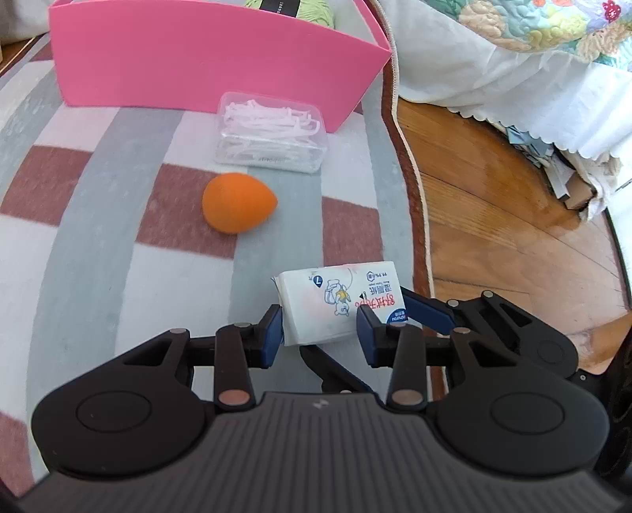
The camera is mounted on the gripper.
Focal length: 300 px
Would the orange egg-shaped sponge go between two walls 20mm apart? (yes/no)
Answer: no
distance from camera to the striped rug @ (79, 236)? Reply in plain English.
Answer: Estimated at 148mm.
